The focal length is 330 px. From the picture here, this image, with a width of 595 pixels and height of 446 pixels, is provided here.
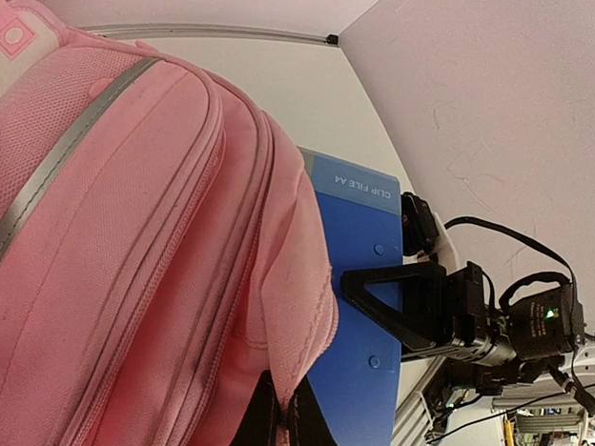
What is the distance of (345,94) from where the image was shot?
25.16 inches

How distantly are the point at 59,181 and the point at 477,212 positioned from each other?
715 mm

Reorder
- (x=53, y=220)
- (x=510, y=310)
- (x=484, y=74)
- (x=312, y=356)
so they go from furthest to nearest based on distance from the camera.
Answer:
(x=484, y=74)
(x=510, y=310)
(x=53, y=220)
(x=312, y=356)

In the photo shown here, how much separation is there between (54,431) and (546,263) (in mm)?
773

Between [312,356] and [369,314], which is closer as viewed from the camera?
[312,356]

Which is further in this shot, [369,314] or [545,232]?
[545,232]

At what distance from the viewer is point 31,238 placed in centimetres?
10.5

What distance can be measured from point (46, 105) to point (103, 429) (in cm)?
15.4

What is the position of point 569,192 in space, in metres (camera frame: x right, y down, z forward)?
(0.527, -0.056, 0.474)

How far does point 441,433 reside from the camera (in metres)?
0.519

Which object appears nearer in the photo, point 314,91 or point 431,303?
point 431,303

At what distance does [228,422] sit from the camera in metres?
0.099

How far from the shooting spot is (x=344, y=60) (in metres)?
0.682

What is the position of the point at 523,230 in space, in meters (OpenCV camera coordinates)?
(0.472, 0.018, 0.565)

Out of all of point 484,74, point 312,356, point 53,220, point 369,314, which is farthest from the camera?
point 484,74

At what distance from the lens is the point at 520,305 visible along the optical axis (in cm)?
23.1

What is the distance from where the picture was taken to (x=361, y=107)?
2.167 ft

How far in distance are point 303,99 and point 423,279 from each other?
0.426m

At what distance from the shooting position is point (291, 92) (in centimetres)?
53.7

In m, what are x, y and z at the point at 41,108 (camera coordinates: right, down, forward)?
(-0.127, -0.056, 0.119)

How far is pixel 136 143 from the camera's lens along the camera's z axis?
0.139 m

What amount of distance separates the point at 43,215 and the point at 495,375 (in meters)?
0.387

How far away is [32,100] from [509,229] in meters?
0.749
